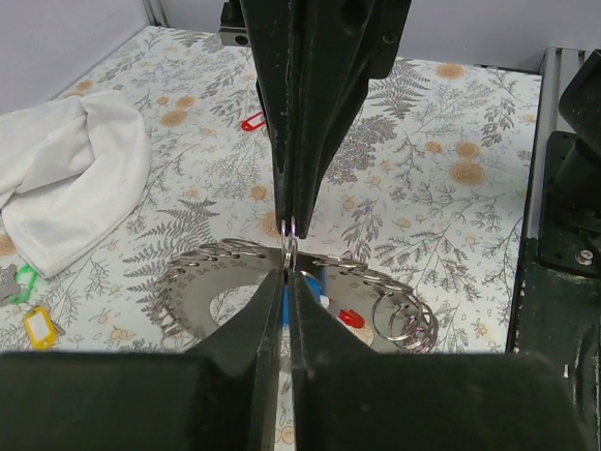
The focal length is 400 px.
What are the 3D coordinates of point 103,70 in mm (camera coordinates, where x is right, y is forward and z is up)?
(-342, 690, 269)

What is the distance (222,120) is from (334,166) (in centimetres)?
18.6

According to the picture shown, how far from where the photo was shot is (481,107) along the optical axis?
0.538 metres

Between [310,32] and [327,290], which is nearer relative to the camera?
[310,32]

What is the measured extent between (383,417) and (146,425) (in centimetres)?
1.8

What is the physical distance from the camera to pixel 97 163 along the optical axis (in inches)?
19.29

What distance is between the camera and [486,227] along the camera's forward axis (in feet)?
1.354

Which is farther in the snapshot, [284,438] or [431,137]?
[431,137]

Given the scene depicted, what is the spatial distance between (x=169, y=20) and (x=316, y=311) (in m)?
0.909

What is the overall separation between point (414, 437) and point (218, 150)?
20.52 inches

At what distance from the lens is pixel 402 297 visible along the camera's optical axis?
0.548 feet

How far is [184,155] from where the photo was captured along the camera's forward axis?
0.525m

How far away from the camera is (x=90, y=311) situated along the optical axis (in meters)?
0.386

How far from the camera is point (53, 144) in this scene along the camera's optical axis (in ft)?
1.539

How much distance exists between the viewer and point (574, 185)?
0.389m

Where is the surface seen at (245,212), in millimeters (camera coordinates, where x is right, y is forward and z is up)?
(-62, 453, 15)

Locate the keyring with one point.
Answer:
(406, 321)

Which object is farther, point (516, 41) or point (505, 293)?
point (516, 41)
